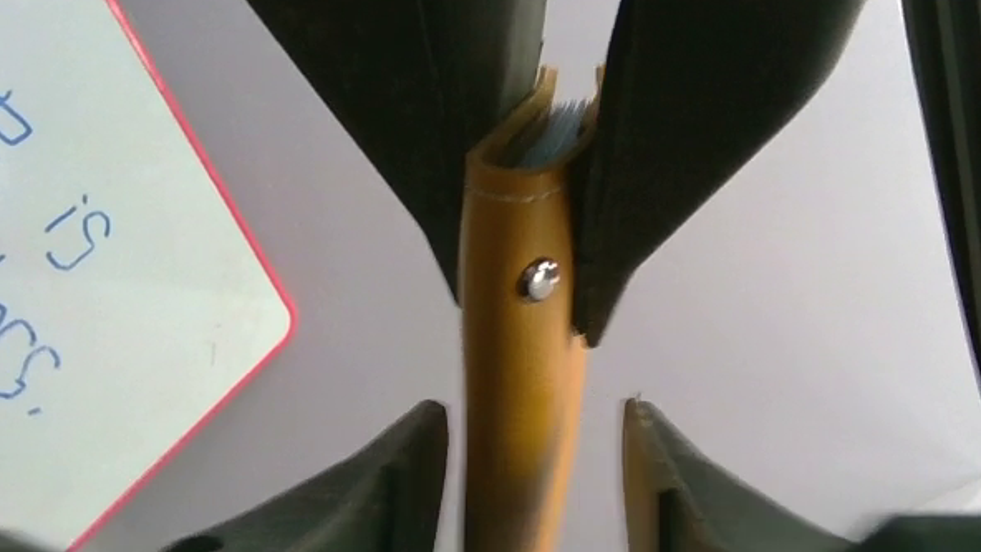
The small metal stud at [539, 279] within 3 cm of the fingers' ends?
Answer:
no
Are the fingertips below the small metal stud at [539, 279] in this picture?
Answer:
yes
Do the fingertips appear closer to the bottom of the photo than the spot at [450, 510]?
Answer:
no
